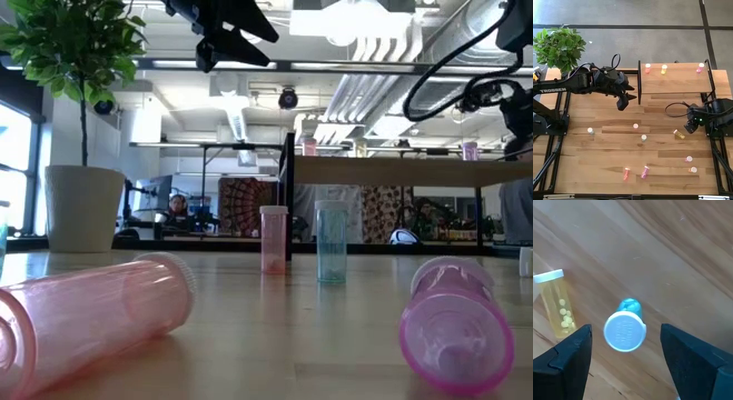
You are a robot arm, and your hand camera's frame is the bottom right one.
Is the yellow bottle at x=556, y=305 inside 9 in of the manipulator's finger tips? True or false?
true
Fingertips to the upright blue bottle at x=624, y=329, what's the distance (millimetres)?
3 mm
